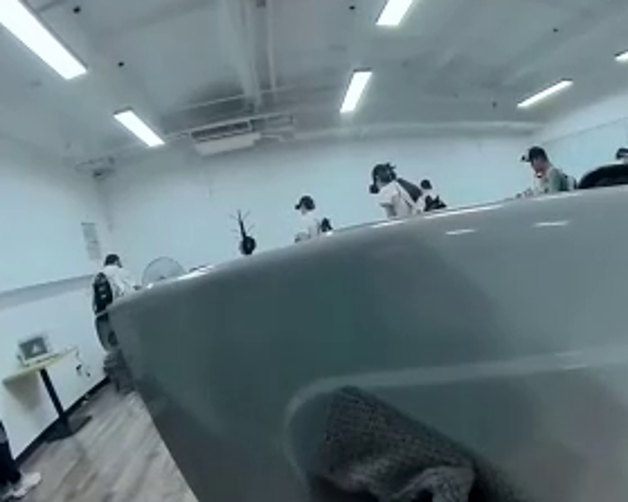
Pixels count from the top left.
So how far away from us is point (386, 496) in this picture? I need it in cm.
The scene depth at point (386, 496) is 8.8 centimetres.

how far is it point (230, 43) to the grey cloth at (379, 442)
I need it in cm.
The distance of point (230, 43) from the grey cloth at (379, 442) is about 430.1 centimetres.

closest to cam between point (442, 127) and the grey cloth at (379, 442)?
Out of point (442, 127) and the grey cloth at (379, 442), closest to the camera is the grey cloth at (379, 442).

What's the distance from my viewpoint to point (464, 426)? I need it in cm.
Point (464, 426) is at a depth of 9.1 centimetres.

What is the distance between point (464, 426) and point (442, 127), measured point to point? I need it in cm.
The real-world distance between point (464, 426) and point (442, 127) is approximately 606.9 centimetres.

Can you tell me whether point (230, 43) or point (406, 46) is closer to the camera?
Of point (230, 43) and point (406, 46), the lower depth value goes to point (230, 43).

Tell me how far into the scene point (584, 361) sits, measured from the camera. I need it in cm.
Point (584, 361) lies at roughly 7.5 centimetres from the camera.

